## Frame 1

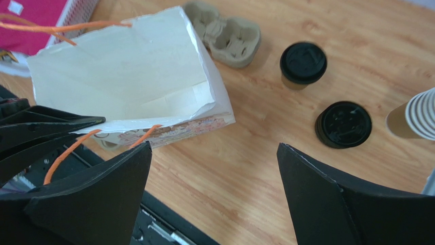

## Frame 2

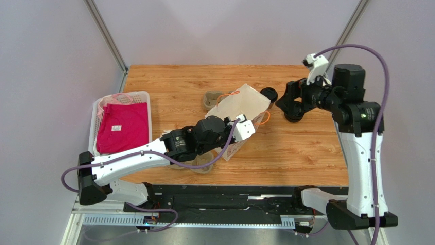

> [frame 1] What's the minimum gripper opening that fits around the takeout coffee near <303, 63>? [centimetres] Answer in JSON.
{"answer_cm": 8.7}
